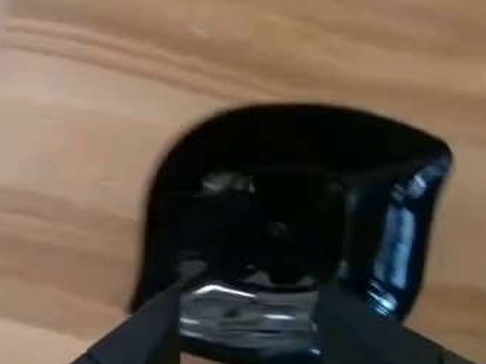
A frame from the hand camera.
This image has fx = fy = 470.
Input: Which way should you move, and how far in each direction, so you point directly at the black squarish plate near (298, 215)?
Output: 2 cm right, 0 cm up
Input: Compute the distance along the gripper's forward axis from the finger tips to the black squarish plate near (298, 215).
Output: 5 cm
